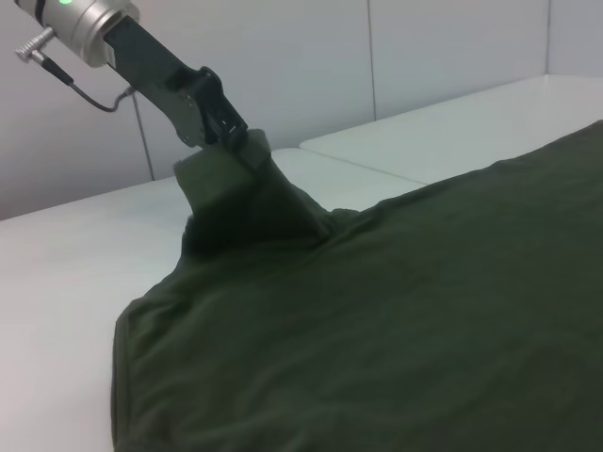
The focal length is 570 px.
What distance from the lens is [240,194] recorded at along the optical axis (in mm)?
474

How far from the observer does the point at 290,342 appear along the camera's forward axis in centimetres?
36.6

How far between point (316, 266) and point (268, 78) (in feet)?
1.570

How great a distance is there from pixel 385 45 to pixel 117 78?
1.417 ft

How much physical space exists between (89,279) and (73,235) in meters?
0.124

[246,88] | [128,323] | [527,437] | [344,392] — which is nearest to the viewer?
[527,437]

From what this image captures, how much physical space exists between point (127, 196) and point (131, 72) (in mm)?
267

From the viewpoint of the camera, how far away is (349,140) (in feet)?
2.799

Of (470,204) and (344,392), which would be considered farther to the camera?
(470,204)

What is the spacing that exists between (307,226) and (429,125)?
1.494 feet

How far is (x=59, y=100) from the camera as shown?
72.8cm

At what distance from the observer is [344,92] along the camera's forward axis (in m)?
0.929

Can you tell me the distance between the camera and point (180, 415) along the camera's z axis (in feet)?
1.034

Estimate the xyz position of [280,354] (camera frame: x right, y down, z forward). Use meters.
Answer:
(-0.017, 0.079, 0.355)

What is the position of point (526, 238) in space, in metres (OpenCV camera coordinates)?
(0.180, 0.010, 0.472)

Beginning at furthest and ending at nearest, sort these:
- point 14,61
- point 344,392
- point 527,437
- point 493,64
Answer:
1. point 493,64
2. point 14,61
3. point 344,392
4. point 527,437

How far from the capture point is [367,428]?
28.7 cm

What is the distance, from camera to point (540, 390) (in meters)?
0.301

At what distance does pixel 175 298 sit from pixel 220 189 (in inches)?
3.87

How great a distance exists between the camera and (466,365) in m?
0.325

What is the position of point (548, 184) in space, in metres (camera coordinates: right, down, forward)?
(0.245, -0.044, 0.584)

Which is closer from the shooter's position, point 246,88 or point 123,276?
point 123,276
